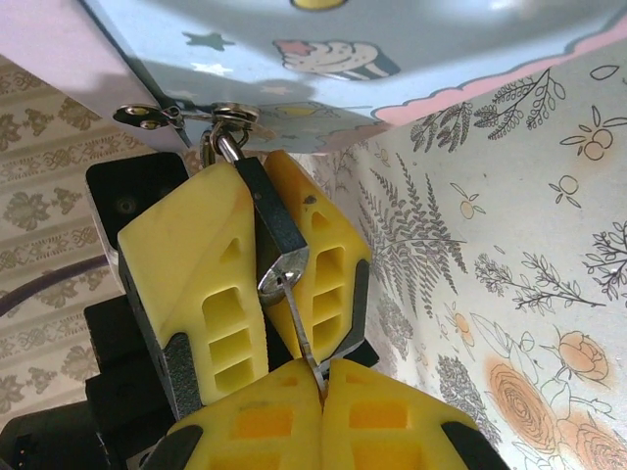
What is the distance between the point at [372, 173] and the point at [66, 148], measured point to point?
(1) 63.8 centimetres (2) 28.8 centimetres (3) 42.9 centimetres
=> (1) 63.8 centimetres
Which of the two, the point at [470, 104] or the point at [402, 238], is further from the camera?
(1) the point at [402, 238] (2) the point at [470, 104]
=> (1) the point at [402, 238]
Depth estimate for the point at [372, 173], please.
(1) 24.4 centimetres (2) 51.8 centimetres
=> (1) 24.4 centimetres
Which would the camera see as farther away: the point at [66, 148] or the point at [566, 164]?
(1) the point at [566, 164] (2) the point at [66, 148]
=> (2) the point at [66, 148]
